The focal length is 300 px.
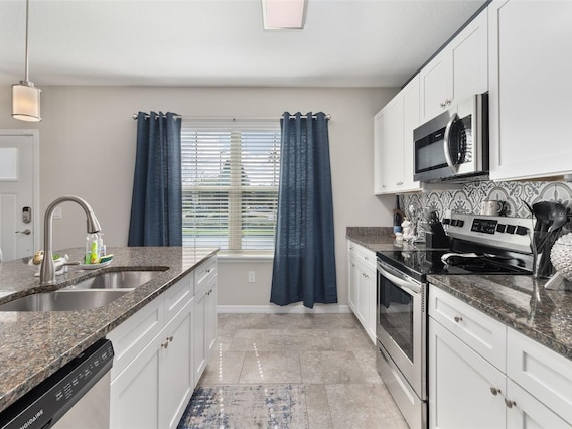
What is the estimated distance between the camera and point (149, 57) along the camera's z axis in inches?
106

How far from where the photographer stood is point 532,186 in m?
1.65

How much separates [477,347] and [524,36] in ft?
4.22

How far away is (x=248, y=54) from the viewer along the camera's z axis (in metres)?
2.63

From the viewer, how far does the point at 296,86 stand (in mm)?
3281

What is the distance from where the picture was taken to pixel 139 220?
3.20m

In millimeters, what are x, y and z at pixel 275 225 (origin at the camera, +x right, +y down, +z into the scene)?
(-118, 119, 3378)

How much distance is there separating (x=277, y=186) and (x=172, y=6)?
1.86m

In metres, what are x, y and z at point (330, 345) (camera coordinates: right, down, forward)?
(0.38, 1.11, 2.54)

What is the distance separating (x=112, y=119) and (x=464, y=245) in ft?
11.9

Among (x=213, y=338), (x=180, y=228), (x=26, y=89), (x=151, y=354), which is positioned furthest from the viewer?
(x=180, y=228)

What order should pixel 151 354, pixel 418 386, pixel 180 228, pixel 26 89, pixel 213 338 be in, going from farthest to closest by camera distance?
pixel 180 228, pixel 213 338, pixel 26 89, pixel 418 386, pixel 151 354

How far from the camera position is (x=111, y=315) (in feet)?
2.93

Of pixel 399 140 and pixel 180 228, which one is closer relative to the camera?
pixel 399 140

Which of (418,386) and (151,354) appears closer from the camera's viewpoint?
(151,354)

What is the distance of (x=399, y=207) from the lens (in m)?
3.31

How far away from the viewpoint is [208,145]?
11.0 feet

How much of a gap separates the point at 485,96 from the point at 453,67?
0.41 meters

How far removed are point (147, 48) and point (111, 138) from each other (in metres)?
1.25

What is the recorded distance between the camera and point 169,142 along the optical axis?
10.5ft

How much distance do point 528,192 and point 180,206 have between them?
294 cm

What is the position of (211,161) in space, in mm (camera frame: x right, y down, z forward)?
(-830, -593, 3377)
